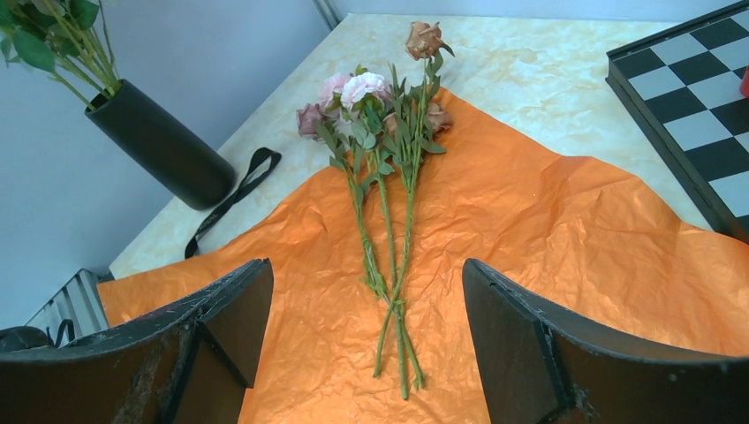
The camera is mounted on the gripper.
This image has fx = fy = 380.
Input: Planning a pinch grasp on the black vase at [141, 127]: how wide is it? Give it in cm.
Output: about 8.5 centimetres
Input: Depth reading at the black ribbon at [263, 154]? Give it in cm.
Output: about 63.5 centimetres
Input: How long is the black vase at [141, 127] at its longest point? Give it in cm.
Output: about 20.9 centimetres
